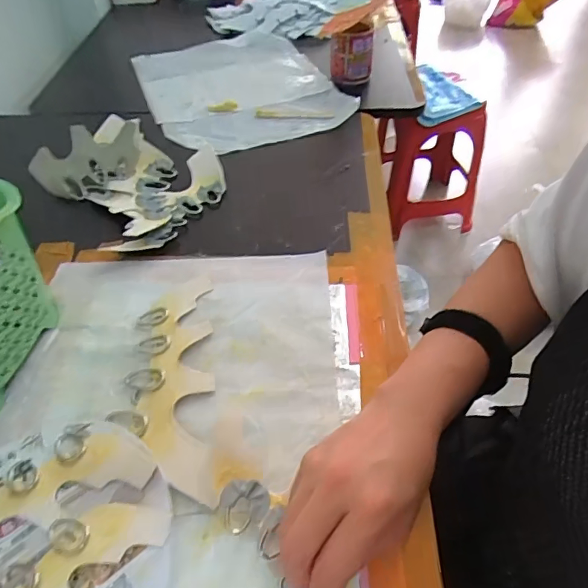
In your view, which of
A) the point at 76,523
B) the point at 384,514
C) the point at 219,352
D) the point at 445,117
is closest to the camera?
the point at 384,514

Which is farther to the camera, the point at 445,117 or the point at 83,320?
the point at 445,117

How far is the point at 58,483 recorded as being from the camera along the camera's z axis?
31.0 centimetres

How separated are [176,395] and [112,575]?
126 millimetres

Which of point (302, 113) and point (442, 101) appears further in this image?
point (442, 101)

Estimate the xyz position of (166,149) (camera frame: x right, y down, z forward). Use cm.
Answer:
(-16.6, -18.7, 62.7)

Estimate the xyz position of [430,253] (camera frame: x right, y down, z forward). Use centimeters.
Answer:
(48.9, -13.9, 166.3)

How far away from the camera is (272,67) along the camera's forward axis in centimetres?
81.4

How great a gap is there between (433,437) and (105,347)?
11.01 inches

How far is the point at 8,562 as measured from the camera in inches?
11.12

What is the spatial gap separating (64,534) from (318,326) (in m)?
0.243

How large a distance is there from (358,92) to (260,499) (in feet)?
2.183

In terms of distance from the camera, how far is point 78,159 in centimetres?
53.9

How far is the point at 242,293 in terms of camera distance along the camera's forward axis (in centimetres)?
44.2

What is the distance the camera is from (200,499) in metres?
0.302

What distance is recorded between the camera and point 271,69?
2.654 feet

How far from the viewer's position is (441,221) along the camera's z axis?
1698 mm

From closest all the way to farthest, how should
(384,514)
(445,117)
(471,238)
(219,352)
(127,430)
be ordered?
(384,514) → (127,430) → (219,352) → (445,117) → (471,238)

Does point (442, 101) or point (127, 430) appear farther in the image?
point (442, 101)

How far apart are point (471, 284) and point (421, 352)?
0.285ft

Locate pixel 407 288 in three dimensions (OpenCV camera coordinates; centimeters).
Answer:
(34.8, -1.4, 141.5)

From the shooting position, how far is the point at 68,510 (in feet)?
0.988

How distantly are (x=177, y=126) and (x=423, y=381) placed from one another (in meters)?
0.525
